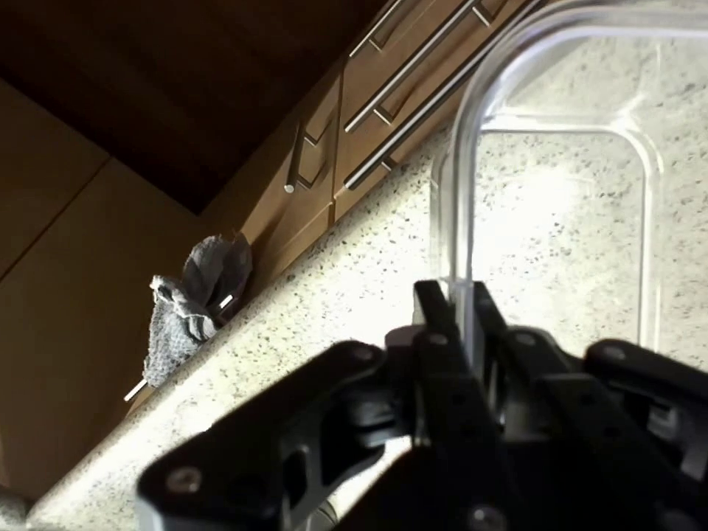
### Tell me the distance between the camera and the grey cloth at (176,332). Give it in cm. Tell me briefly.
Roughly 52.9 centimetres from the viewpoint.

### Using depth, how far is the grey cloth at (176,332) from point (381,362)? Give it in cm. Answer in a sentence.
That's roughly 45.0 centimetres.

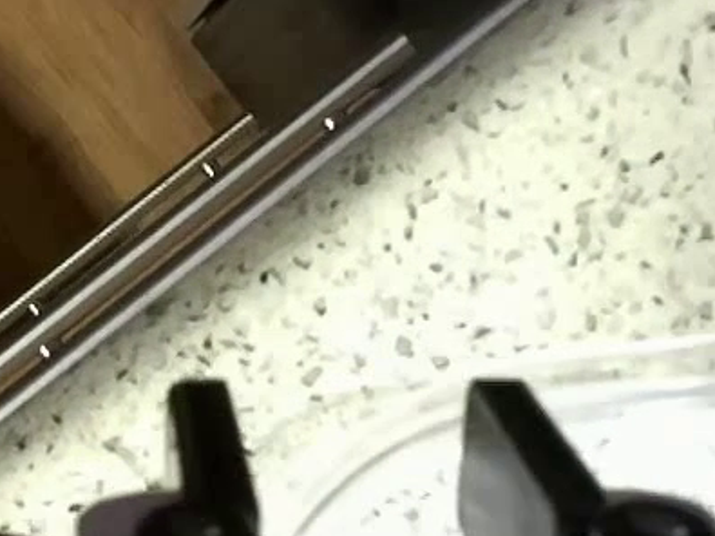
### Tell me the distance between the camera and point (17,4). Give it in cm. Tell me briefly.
Roughly 105.6 centimetres from the viewpoint.

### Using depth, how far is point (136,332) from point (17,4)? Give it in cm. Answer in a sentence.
That's roughly 85.9 centimetres.

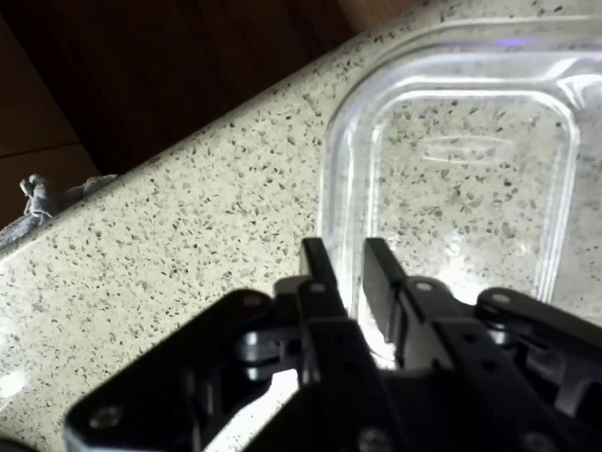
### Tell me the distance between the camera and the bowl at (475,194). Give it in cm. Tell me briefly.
Roughly 24.9 centimetres from the viewpoint.

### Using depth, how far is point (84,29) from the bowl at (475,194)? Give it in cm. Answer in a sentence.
That's roughly 111.9 centimetres.

